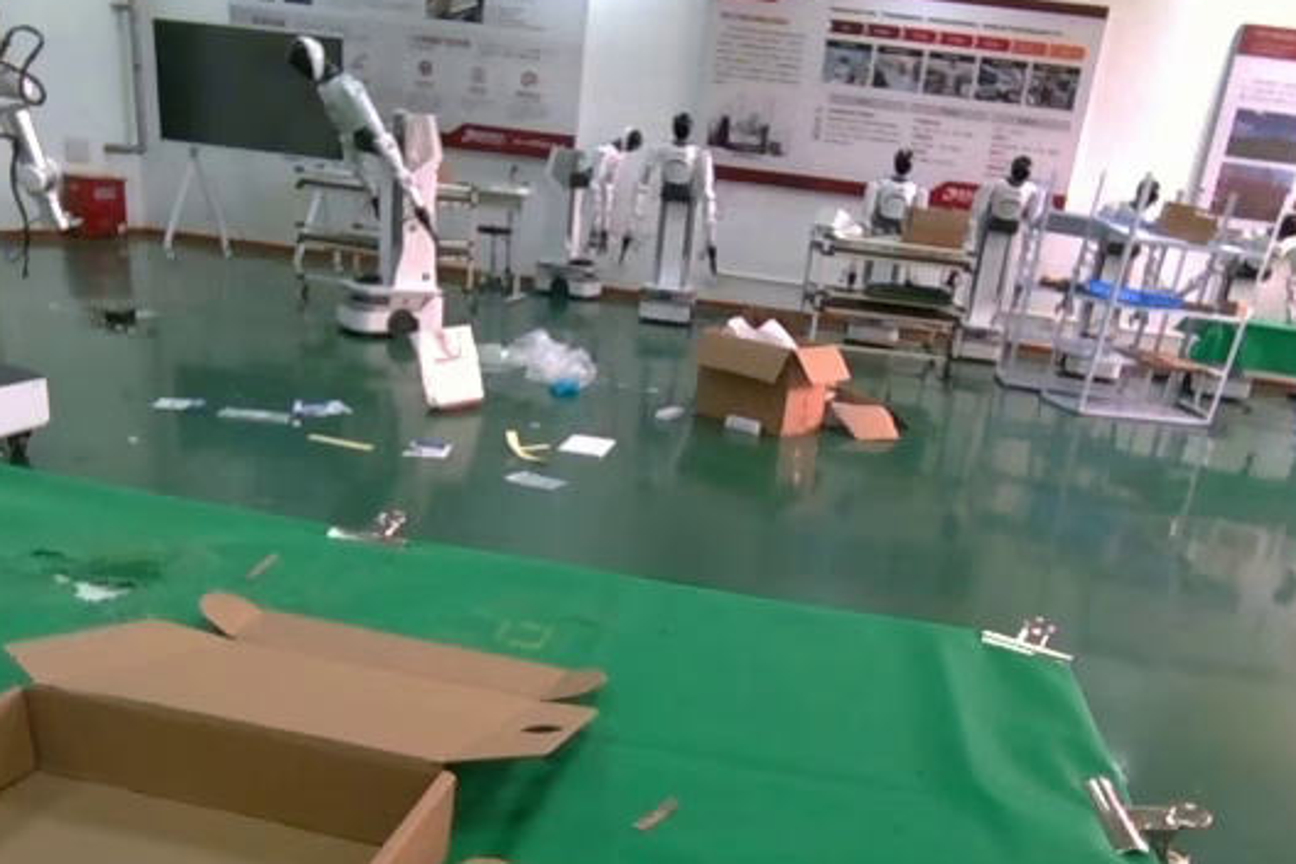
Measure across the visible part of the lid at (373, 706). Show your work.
Actual size ≈ 32.1 cm
Edges: (37, 640), (562, 743)
Size in pixels = sqrt((562 - 37)^2 + (743 - 640)^2) = 535 px
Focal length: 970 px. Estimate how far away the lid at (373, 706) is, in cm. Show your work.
Depth = focal length * actual size / size in pixels = 970 * 32.1 / 535 = 58.2 cm
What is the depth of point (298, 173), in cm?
724.6
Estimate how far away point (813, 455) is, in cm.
443.4
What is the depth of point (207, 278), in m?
6.73
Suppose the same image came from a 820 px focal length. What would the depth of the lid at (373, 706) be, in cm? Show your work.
Depth = focal length * actual size / size in pixels = 820 * 32.1 / 535 = 49.2 cm
